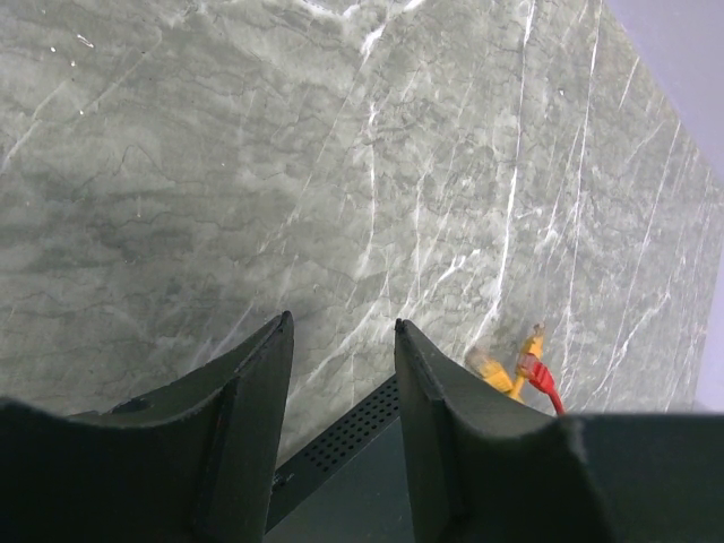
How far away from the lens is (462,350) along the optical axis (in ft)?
0.920

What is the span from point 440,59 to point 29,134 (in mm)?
194

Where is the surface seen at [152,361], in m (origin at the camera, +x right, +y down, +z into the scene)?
(-0.075, 0.031, 0.159)

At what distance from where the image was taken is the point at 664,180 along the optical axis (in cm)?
49.6

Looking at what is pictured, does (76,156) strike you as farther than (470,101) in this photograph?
No

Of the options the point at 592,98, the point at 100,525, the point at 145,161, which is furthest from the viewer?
the point at 592,98

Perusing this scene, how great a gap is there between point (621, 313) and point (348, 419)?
36.5cm

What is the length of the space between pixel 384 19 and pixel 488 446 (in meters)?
0.216

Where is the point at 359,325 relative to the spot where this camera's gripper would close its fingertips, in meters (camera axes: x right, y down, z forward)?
(0.005, 0.008, 0.073)

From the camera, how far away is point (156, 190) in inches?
6.05

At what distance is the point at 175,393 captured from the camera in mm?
83

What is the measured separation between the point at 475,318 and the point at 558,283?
0.112m

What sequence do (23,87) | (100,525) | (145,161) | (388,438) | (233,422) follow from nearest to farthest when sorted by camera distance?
1. (100,525)
2. (233,422)
3. (23,87)
4. (145,161)
5. (388,438)

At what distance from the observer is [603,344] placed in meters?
0.431

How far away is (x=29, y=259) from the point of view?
133 mm

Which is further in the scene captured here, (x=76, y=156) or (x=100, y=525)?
(x=76, y=156)

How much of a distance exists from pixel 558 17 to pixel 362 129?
20.7cm

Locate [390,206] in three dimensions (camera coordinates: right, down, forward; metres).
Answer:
(0.016, -0.035, 0.227)

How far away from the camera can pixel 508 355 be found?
318mm

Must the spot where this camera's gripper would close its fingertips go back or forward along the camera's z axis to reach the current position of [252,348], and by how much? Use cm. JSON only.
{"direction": "back", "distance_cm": 3.8}

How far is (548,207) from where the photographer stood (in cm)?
33.1

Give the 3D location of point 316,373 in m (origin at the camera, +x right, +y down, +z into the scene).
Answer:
(-0.021, 0.047, 0.208)

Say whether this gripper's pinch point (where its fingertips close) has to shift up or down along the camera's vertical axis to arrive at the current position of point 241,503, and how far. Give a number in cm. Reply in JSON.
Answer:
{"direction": "down", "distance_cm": 2.9}

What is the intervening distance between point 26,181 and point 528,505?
15.3cm

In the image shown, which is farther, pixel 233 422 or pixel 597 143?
pixel 597 143

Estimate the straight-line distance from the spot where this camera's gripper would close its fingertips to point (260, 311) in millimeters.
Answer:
51

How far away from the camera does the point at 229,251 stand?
173 millimetres
